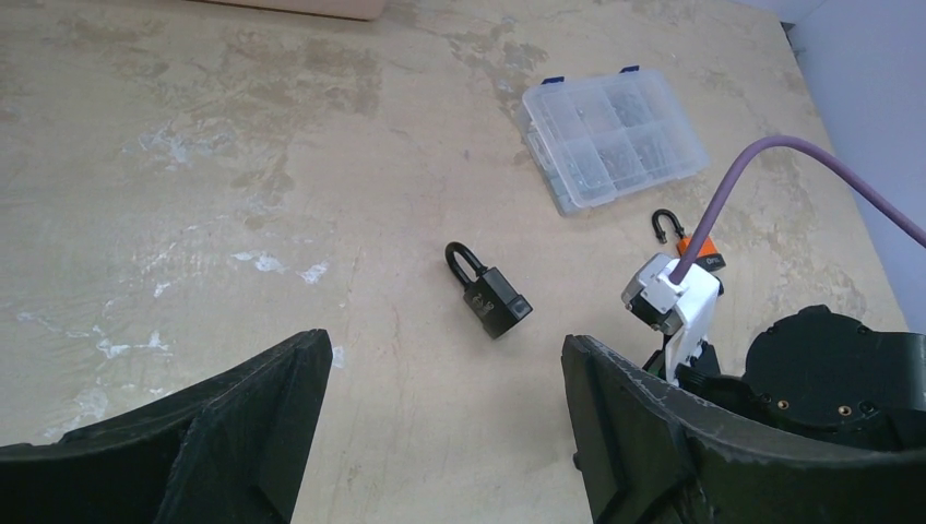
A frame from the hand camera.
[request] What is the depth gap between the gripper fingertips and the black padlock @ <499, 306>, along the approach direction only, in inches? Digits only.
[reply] 5.7
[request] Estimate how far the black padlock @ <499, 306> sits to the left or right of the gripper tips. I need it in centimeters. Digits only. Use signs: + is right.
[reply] 3.2
